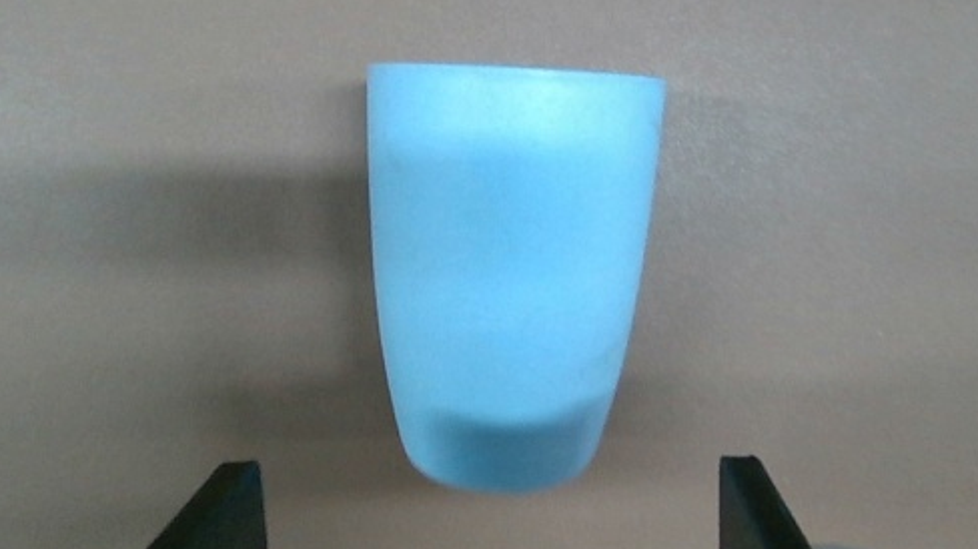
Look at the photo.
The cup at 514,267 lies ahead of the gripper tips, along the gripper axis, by 0.8in.
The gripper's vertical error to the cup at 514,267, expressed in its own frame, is 1.6in up.
